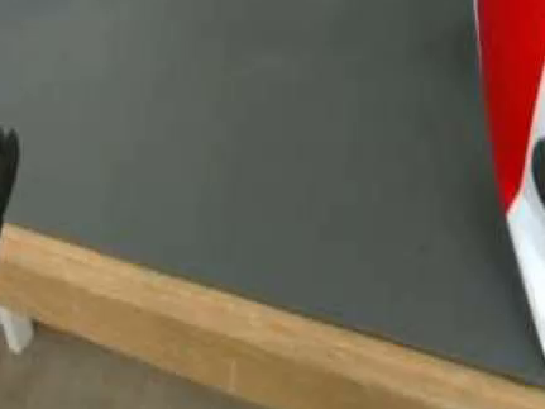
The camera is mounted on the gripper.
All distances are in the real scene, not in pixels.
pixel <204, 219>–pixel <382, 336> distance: 0.10 metres.
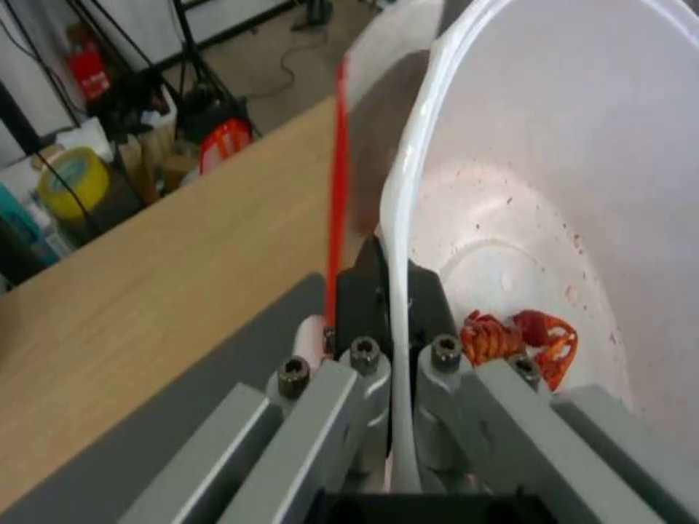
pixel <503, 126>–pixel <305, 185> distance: 0.39 metres.
